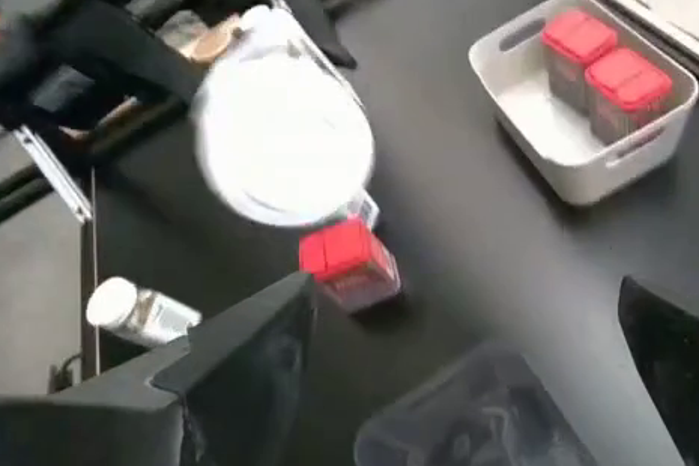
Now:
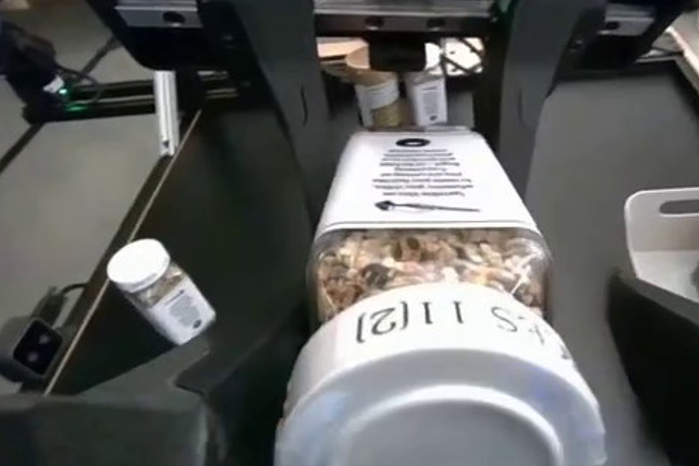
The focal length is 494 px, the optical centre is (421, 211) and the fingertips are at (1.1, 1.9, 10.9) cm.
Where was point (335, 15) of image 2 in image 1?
[149, 7]
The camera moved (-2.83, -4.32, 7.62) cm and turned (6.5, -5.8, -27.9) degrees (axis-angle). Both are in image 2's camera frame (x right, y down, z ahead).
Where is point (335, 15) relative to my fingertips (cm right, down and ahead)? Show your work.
In image 1: (149, 7)
Lens distortion: too large to triangulate
Depth by eye ~ 15.6 cm
Right of the camera = (x - centre x) * depth / focal length = (335 - 421) * 15.6 / 494 = -2.7 cm
Down from the camera = (y - centre y) * depth / focal length = (15 - 211) * 15.6 / 494 = -6.2 cm
Offset = (right, down, depth) - fingertips = (-2.7, -6.2, 15.6) - (1.1, 1.9, 10.9) = (-3.8, -8.1, 4.7) cm
Between the fingers? no
